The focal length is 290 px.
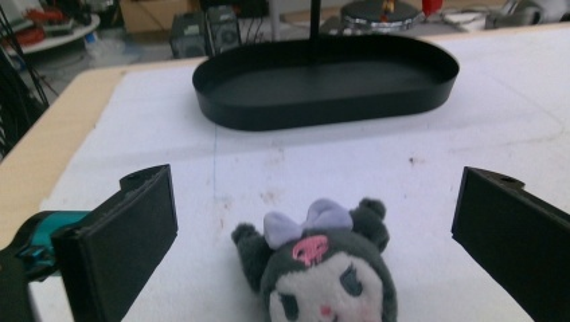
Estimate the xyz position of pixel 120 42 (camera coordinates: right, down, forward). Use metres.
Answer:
(-1.295, -0.934, 2.285)

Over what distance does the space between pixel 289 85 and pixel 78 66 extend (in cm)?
228.0

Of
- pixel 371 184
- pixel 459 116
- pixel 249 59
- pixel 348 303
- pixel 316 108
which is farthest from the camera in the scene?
pixel 249 59

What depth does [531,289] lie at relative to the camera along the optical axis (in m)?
0.07

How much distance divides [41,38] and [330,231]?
2693mm

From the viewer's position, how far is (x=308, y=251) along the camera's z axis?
13.6cm

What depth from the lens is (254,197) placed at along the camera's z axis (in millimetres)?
226

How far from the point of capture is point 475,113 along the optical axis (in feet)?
0.98

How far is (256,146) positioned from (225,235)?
96mm

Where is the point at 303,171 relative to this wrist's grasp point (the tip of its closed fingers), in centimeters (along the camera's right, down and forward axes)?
(0.5, 0.3, 13.3)

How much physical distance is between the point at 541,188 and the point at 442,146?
0.07 metres

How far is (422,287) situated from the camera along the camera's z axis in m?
0.17

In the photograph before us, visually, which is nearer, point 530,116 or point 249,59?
point 530,116

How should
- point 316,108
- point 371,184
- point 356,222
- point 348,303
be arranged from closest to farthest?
point 348,303
point 356,222
point 371,184
point 316,108

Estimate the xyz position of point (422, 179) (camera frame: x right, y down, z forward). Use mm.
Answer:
(111, 15, 233)

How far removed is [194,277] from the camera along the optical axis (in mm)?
180

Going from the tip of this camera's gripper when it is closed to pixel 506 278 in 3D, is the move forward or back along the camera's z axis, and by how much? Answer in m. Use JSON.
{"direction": "back", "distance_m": 0.036}

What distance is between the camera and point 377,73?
0.37 meters

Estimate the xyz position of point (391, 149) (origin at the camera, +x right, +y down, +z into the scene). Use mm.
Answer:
(97, -9, 262)

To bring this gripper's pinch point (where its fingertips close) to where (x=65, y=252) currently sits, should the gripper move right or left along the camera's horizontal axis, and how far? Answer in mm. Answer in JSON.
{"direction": "left", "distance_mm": 52}

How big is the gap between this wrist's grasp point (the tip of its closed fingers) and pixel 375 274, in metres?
0.05

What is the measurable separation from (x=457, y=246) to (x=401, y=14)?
3.978ft

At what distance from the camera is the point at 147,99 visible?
1.136 feet

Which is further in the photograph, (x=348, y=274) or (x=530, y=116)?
(x=530, y=116)

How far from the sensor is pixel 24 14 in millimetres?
2012

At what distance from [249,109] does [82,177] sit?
15.7 cm
